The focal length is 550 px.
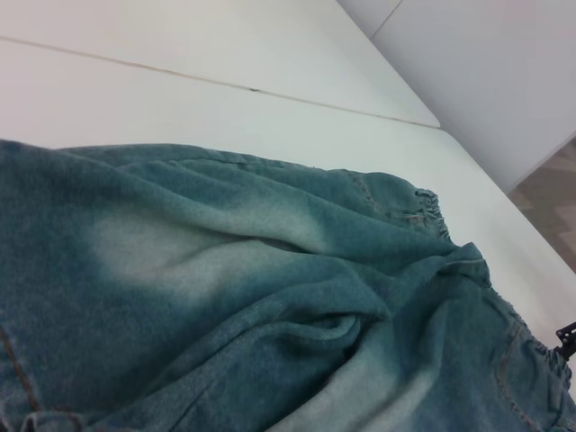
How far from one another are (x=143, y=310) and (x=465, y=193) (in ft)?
1.842

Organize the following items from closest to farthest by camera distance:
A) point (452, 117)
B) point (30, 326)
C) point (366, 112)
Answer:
1. point (30, 326)
2. point (366, 112)
3. point (452, 117)

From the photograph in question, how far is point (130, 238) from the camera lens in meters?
0.314

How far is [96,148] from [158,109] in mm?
91

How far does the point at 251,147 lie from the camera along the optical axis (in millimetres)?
477

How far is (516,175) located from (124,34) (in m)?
0.652

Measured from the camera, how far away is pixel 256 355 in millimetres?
292

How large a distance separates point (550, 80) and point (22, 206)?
0.800m

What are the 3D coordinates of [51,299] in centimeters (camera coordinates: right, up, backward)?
(-10.9, -3.8, -26.2)

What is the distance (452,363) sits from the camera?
16.30 inches

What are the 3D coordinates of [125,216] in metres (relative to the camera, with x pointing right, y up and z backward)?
(-0.091, 0.001, -0.319)

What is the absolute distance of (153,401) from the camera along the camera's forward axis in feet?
0.769

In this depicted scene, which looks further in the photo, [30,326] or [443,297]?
[443,297]

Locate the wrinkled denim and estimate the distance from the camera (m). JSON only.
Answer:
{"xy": [226, 298], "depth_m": 0.319}

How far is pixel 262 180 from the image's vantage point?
0.397 meters

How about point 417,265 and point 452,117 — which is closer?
point 417,265

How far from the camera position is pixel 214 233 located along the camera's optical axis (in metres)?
0.356

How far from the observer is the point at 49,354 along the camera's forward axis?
24.3cm
